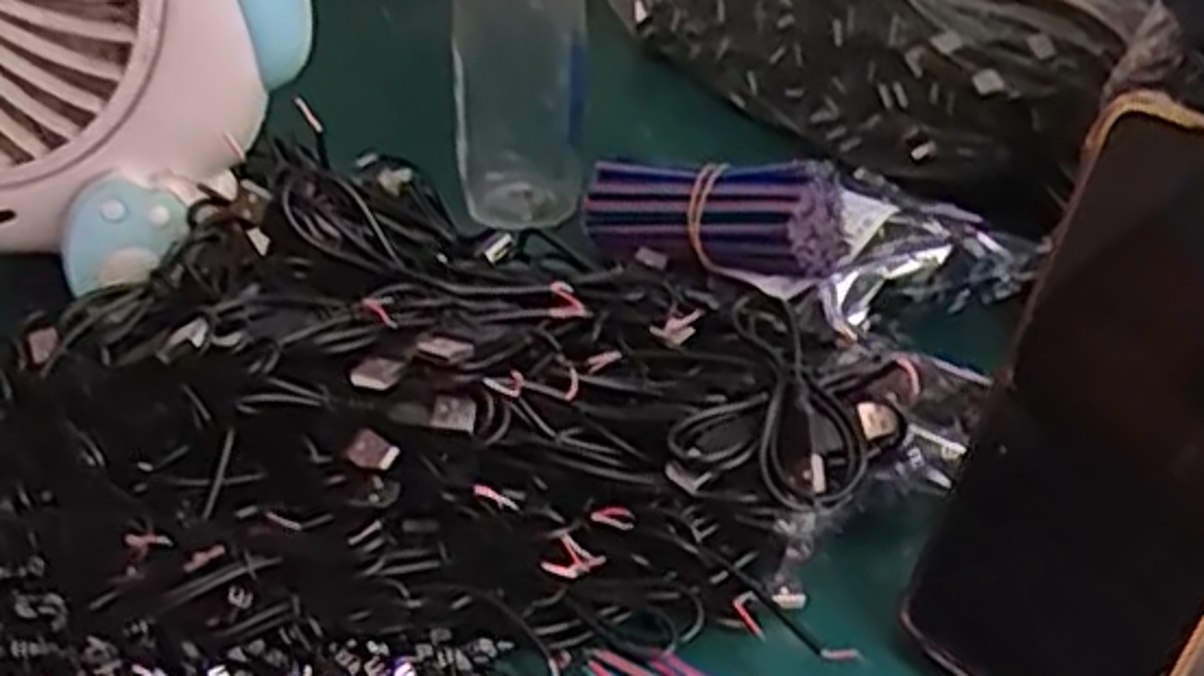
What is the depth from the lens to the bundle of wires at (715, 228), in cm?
50.8
